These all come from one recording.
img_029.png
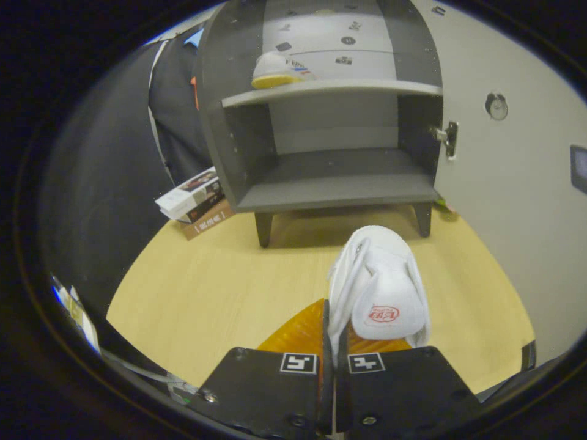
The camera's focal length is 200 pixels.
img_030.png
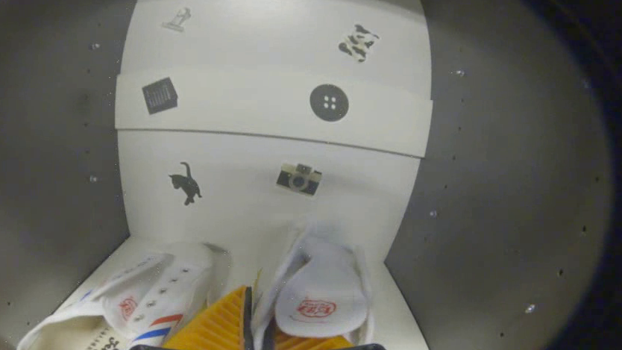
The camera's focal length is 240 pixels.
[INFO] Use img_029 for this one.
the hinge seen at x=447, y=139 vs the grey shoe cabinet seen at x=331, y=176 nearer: The hinge
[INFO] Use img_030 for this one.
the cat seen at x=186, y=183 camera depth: 236 mm
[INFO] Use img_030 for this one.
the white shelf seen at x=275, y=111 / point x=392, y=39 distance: 173 mm
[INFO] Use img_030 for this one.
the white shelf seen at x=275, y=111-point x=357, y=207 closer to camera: The white shelf seen at x=275, y=111
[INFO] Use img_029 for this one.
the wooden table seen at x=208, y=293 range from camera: 340 mm
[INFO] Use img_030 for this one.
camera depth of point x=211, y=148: 231 mm
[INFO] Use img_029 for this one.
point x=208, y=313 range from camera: 297 mm
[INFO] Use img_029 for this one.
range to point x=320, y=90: 234 mm
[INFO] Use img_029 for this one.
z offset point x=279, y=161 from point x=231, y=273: 135 mm
